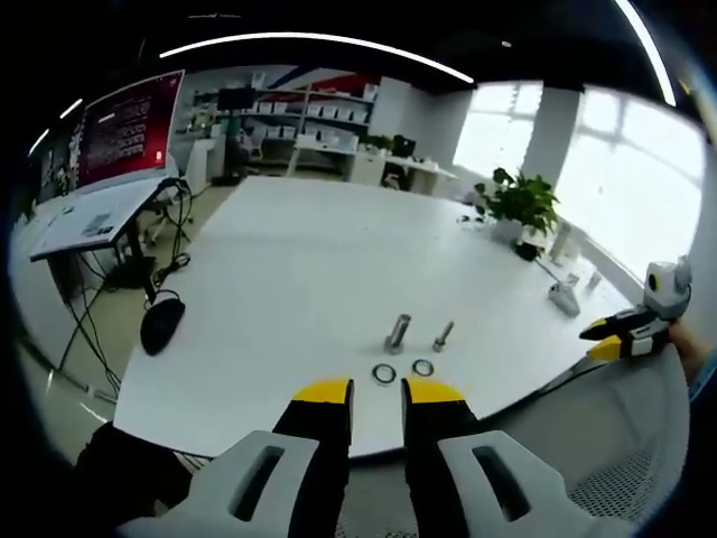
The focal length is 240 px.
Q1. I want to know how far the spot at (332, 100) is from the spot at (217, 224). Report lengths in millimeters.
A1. 4820 mm

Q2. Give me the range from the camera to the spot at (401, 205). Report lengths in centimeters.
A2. 102.7 cm

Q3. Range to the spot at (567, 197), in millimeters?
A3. 1774 mm

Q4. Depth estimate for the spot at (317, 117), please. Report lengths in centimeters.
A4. 404.8 cm

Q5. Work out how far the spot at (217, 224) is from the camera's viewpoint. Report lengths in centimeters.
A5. 56.7 cm

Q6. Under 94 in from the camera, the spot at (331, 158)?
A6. no

